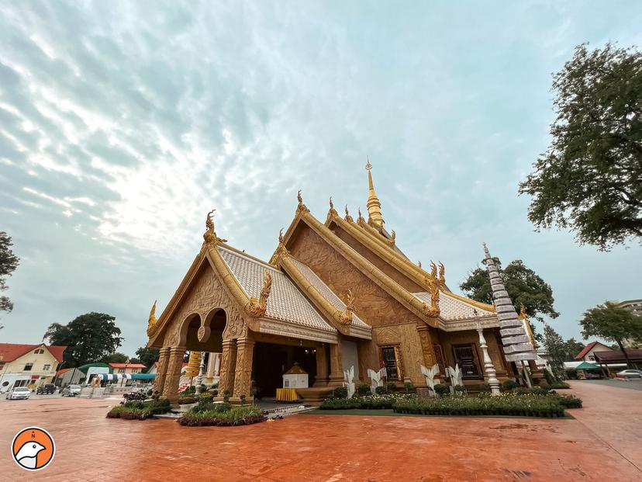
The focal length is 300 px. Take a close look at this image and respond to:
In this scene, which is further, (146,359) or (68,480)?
(146,359)

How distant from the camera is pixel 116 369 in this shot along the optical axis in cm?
5428

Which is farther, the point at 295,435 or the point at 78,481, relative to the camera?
the point at 295,435

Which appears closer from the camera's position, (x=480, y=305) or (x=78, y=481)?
(x=78, y=481)

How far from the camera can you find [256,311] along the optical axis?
10.0 m

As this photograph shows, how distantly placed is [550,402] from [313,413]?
23.9ft

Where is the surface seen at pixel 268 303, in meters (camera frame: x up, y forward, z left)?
(-2.42, 11.78, 2.04)

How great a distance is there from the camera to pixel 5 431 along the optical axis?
8750 mm

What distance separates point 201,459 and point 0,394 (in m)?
51.4

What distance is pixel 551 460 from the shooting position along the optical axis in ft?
14.3

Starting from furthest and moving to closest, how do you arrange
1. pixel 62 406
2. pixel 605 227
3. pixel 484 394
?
pixel 62 406, pixel 605 227, pixel 484 394

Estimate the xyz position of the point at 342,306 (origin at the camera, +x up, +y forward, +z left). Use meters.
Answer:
(-3.39, 15.71, -1.11)

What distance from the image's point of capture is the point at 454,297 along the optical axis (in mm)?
17422

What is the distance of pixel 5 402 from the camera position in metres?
25.0

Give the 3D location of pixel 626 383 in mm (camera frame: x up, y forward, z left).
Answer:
(-12156, 25703, -26063)

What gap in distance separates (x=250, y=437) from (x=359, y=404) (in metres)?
5.31

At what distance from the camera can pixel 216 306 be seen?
11852 millimetres

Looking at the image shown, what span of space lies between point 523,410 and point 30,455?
1030 cm

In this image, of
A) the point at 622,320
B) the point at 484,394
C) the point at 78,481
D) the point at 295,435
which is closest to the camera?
the point at 78,481

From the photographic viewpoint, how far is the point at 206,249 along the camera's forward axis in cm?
1313

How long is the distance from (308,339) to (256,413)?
3.34 metres

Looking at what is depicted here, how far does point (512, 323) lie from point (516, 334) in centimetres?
47

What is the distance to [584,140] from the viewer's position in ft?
38.9
